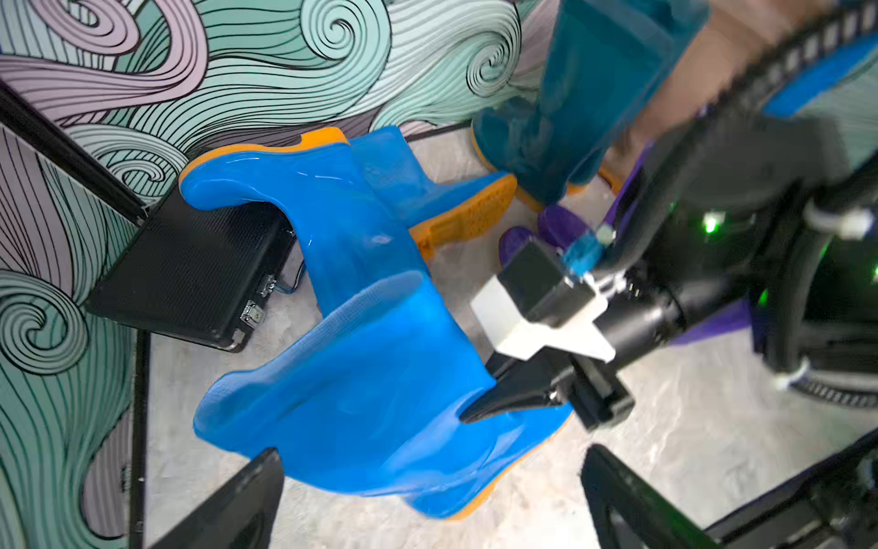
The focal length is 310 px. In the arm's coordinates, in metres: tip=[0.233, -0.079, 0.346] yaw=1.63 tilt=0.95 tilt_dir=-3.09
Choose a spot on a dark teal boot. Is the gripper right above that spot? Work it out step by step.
Dark teal boot: at (620, 42)
Spot straight below the gripper: (431, 454)
Gap right in the image: about 0.211 m
Gap up in the image: about 0.378 m
Image right, in the arm's axes = (cos(yaw), sin(yaw)) = (cos(1.63), sin(1.63)) = (-0.059, 0.998)
Image up, in the arm's axes = (-sin(yaw), cos(yaw)) = (-0.998, -0.059)
Move = gap right * image right + gap up * image up = 0.211 * (-0.059, 0.998) + 0.378 * (-0.998, -0.059) = (-0.390, 0.188) m
Target = tip + move = (0.233, -0.079) + (-0.390, 0.188) = (-0.157, 0.109) m
Distance to move = sqrt((-0.390)^2 + 0.188^2) = 0.433 m
Lined up (within 0.02 m)? 0.433 >= 0.02, so no
